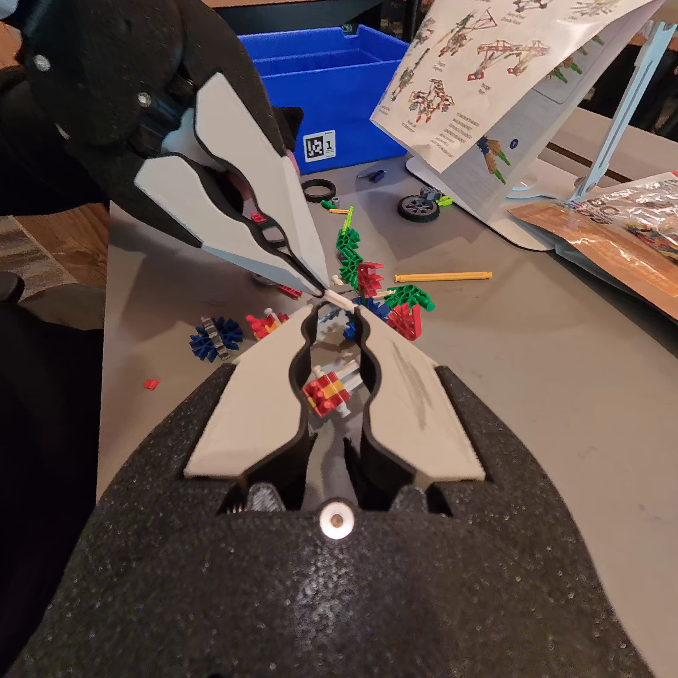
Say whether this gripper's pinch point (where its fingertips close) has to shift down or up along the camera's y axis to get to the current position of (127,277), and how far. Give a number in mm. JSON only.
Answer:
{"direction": "up", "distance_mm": 42}

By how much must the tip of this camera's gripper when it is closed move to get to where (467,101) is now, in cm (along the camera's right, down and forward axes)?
(8.9, -15.0, 4.5)

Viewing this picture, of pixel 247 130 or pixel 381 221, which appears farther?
pixel 381 221

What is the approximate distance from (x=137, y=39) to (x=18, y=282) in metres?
0.477

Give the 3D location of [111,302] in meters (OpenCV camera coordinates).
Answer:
(-0.198, -0.032, 0.247)

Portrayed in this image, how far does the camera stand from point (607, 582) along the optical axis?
135 mm

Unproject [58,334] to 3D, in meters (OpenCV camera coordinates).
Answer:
(-0.250, -0.004, 0.254)

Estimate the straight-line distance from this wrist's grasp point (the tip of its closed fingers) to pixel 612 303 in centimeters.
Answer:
24.3

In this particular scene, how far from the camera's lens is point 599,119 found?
46.6 cm

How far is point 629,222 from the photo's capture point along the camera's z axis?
294 mm

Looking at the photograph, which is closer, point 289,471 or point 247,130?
point 289,471

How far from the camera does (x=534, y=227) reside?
0.295m

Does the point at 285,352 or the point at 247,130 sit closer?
the point at 285,352

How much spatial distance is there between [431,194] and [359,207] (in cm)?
8.0

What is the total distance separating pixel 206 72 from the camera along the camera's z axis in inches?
4.73

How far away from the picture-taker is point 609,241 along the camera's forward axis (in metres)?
0.250

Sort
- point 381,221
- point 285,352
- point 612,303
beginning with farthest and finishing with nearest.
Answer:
point 381,221, point 612,303, point 285,352

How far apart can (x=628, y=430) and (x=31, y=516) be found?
1.207ft

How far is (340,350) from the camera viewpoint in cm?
21.5

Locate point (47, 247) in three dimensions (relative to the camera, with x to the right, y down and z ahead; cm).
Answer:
(-68.8, -21.7, 67.2)

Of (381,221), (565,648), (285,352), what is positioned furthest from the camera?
(381,221)

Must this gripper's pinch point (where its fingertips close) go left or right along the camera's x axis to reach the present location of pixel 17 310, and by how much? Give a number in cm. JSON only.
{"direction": "left", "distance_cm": 27.0}

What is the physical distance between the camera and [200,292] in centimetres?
25.2

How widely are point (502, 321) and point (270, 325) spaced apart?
7.13 inches

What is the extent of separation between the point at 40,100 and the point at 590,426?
33.2 centimetres

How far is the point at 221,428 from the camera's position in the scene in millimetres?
73

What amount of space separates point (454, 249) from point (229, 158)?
22.4 centimetres
